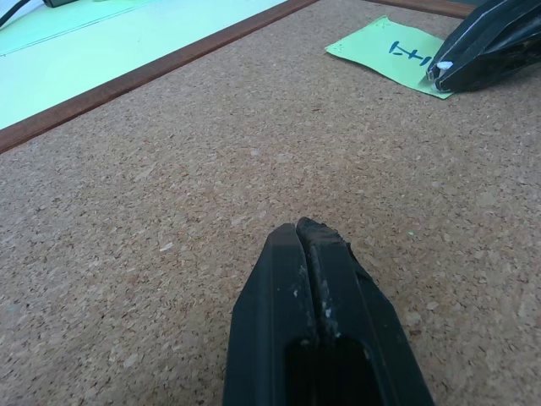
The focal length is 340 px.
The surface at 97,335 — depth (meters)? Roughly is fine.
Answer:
I'd estimate 0.09 meters.
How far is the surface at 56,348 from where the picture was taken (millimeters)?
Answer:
Close to 90 millimeters.
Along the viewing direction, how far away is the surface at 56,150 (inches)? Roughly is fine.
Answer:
Looks like 6 inches.
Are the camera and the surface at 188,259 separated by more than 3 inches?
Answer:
Yes
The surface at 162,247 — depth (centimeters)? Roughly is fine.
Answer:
It's roughly 11 centimeters from the lens.
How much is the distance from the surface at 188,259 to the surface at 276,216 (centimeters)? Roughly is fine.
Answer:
Straight line: 3 centimeters.
